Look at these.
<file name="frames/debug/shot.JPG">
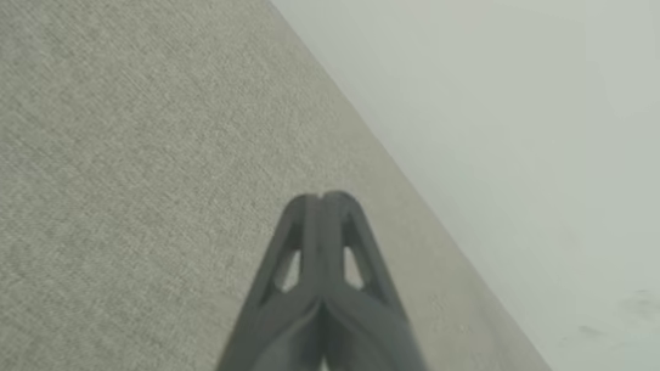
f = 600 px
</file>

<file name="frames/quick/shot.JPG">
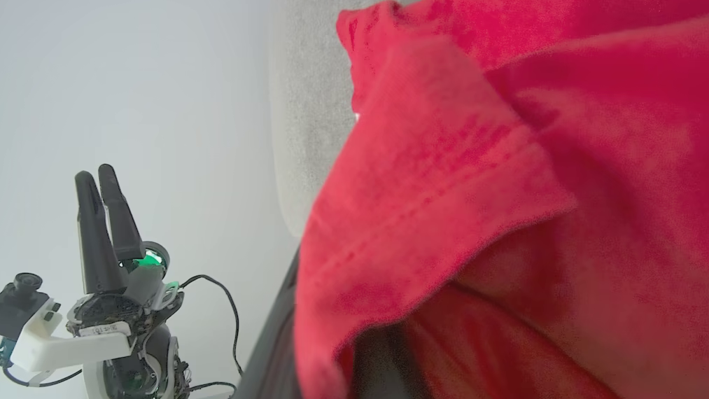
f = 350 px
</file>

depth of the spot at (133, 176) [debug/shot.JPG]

23.7 centimeters

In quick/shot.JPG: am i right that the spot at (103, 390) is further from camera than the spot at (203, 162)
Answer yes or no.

no

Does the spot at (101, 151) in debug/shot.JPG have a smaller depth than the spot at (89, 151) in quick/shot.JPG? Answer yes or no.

yes

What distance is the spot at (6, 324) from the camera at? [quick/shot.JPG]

22.3 centimeters

